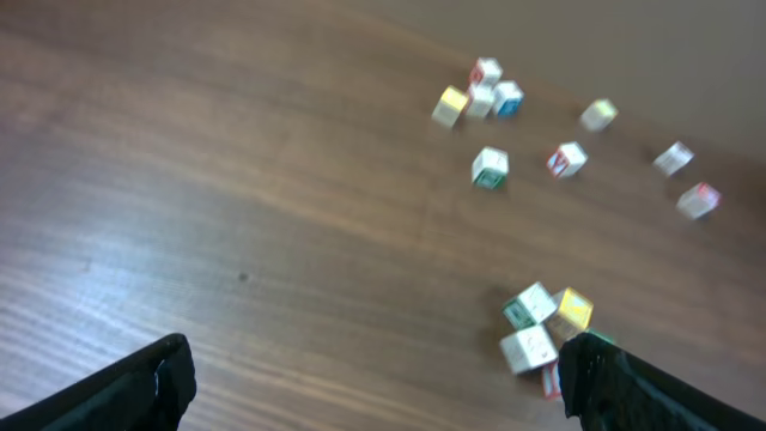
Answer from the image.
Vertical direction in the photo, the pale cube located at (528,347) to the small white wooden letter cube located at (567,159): up.
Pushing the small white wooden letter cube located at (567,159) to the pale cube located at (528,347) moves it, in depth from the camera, closer
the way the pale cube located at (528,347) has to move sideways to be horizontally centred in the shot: left.
